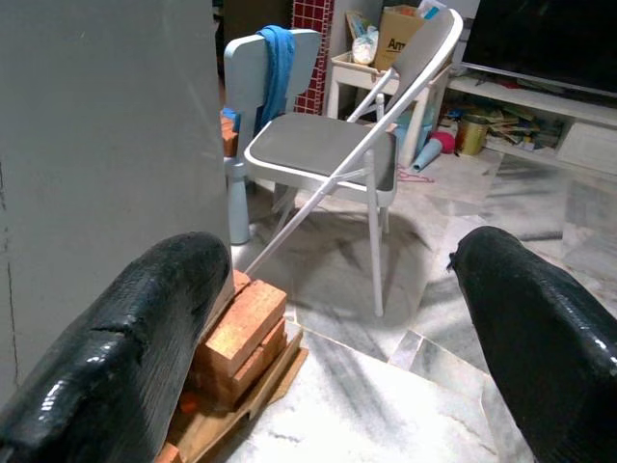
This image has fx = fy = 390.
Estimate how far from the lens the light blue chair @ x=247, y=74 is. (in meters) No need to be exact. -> 0.96 metres
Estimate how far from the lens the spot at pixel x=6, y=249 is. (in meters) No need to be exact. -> 0.33 metres
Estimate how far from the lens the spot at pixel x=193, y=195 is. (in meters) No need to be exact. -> 0.58 metres
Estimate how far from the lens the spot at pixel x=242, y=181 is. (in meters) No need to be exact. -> 1.17 metres
